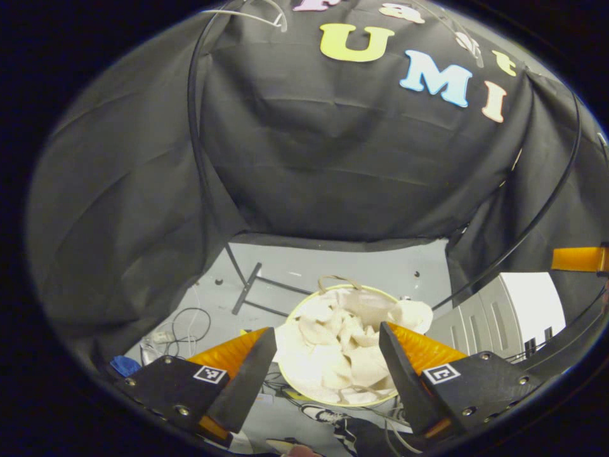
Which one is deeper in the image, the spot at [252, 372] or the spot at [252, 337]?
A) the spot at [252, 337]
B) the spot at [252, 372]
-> A) the spot at [252, 337]
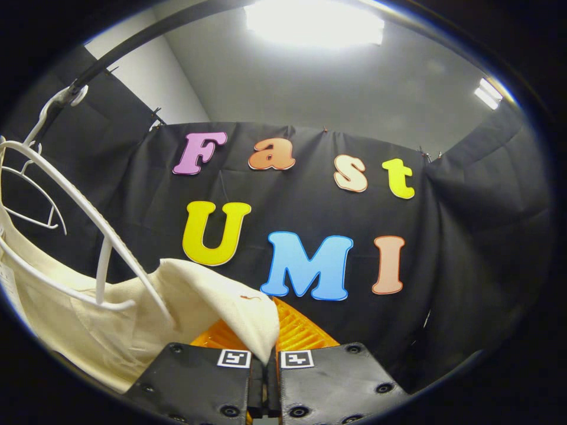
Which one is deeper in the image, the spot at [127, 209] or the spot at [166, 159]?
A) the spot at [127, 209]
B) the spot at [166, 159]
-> B) the spot at [166, 159]
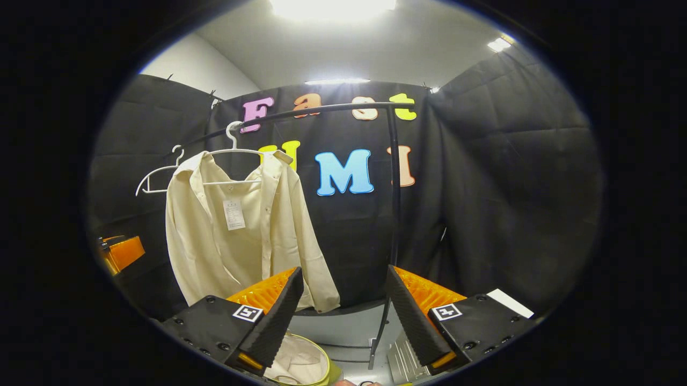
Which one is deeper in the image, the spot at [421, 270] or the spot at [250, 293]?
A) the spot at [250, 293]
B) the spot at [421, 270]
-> B) the spot at [421, 270]
